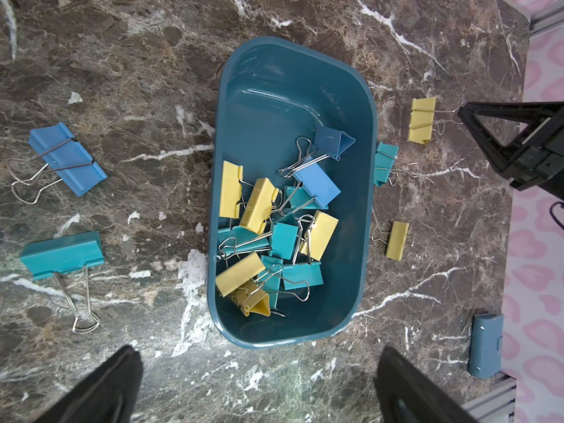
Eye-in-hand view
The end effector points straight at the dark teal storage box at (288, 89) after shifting 34mm to the right and 86mm up.
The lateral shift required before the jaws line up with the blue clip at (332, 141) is 81mm to the right.
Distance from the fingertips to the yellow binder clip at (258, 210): 166mm.
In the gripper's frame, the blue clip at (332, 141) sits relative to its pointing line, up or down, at 39mm up.
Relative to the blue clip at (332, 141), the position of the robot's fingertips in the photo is lower.
